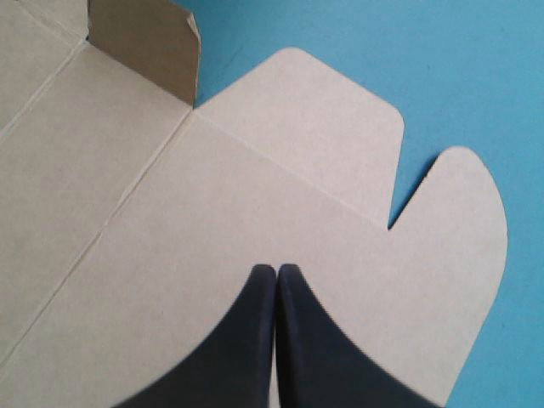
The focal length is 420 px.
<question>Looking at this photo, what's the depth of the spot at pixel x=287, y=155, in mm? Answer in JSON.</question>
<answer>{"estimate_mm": 339}</answer>
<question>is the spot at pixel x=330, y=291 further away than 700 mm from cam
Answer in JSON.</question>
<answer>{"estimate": false}</answer>
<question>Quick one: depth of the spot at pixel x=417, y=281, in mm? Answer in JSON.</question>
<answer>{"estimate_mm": 334}</answer>
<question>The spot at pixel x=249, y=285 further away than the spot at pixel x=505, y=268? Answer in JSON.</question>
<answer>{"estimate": false}</answer>
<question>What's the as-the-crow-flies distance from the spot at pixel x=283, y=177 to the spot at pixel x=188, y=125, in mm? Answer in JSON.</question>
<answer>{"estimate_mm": 86}</answer>
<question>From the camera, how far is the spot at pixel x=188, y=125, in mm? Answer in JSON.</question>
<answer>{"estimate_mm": 332}</answer>
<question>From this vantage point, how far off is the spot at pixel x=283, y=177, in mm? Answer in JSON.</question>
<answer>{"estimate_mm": 335}</answer>
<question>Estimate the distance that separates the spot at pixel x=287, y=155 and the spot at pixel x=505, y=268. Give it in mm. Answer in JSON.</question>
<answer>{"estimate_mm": 201}</answer>
